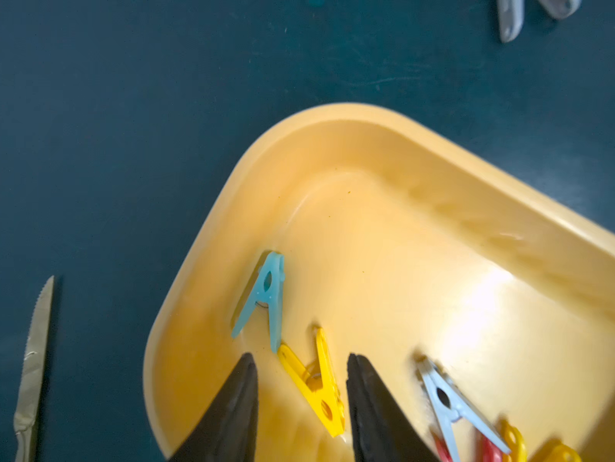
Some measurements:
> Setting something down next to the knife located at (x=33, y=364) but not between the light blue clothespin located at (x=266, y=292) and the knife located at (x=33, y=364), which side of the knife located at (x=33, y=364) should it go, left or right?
left
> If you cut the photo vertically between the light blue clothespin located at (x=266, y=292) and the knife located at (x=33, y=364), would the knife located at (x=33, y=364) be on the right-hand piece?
no
